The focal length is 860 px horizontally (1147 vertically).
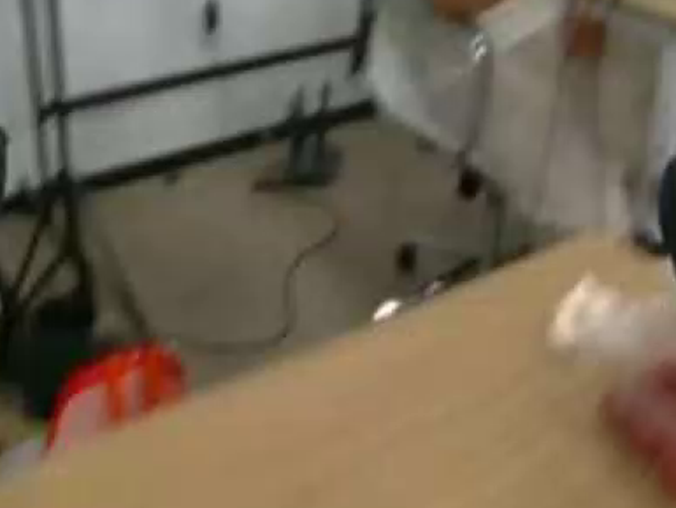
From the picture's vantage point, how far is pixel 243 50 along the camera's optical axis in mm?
3147

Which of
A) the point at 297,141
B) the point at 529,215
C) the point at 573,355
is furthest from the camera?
the point at 297,141

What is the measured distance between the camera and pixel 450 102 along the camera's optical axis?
77.77 inches

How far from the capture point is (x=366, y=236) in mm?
2746

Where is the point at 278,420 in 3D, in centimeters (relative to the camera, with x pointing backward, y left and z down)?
(-61.1, 4.4, 8.8)

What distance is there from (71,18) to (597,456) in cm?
249.3

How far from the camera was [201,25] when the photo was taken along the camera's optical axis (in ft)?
9.93

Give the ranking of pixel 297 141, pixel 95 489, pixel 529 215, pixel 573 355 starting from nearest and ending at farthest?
1. pixel 95 489
2. pixel 573 355
3. pixel 529 215
4. pixel 297 141

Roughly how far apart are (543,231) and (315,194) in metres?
1.30

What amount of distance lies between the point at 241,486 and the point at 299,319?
1.82 metres

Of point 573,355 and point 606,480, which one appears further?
point 573,355

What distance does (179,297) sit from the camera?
8.022 ft

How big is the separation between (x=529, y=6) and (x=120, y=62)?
1.59 metres

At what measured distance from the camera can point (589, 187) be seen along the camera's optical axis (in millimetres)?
1718

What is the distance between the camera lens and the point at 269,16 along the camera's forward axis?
10.410 ft

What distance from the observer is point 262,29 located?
10.410 ft

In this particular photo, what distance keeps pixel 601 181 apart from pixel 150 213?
161.4 cm

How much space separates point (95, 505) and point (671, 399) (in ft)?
1.21

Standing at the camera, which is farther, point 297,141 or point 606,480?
point 297,141

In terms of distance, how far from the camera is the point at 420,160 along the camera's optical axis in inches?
126.01

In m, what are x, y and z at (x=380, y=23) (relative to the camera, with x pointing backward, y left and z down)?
(-2.081, -0.097, -0.425)

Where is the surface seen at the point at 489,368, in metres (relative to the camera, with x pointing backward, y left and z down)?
(-0.670, -0.113, 0.064)
